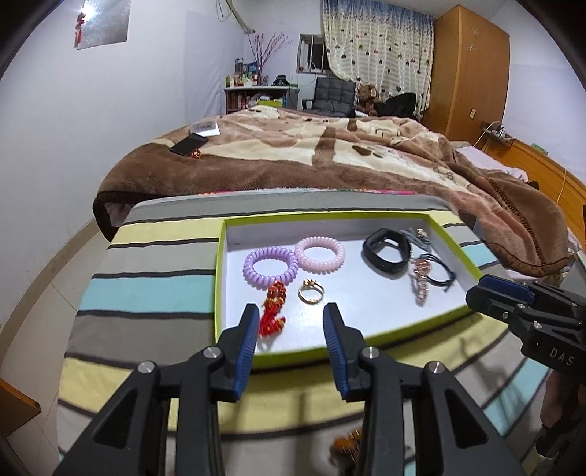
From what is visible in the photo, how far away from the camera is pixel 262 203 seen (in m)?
0.319

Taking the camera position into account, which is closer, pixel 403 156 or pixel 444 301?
pixel 444 301

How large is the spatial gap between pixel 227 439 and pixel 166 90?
6.457 ft

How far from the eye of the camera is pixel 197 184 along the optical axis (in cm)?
51.8

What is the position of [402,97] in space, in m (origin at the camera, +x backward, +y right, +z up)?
(-1.796, 1.223, 1.677)

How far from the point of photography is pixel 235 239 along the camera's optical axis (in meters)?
0.245

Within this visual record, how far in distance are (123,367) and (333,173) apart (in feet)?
2.009

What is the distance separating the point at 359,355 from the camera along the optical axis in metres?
0.076

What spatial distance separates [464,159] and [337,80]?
1671mm

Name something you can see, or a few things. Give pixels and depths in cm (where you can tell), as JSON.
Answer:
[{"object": "red beaded bracelet", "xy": [273, 311]}, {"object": "phone", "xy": [189, 145], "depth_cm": 66.5}, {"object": "brown blanket", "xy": [329, 161], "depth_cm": 66.3}, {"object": "green-rimmed tray", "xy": [219, 278], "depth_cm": 17.8}, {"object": "gold ring", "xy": [311, 291]}, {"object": "black wristband", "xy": [384, 250], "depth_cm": 25.9}]

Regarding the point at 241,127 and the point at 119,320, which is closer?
the point at 119,320

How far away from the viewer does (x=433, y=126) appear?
164.7 centimetres

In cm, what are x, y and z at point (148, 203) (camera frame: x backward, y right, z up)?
(-30.9, -23.0, 7.9)

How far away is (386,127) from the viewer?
1.116 metres

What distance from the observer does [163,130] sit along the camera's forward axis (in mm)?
1362

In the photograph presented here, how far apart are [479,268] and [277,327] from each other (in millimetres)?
300

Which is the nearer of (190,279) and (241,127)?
(190,279)

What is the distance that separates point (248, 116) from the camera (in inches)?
40.23
